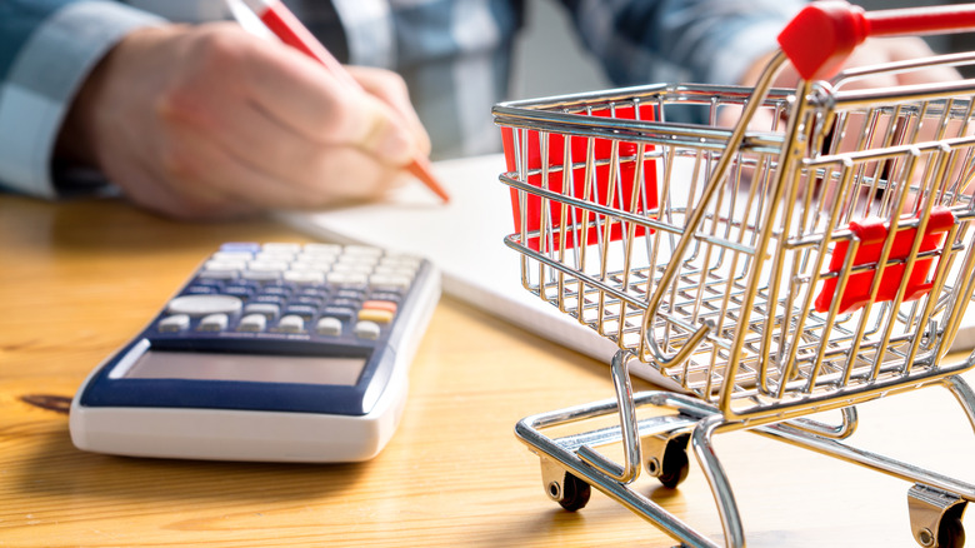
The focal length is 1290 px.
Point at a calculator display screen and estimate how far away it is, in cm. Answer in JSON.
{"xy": [246, 368], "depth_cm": 33.9}
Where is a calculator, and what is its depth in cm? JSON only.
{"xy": [266, 358], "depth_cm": 34.7}
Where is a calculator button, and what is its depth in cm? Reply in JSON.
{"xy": [204, 304], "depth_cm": 37.1}
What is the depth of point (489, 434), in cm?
33.4
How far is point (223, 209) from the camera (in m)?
0.537
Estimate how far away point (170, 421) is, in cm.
31.5
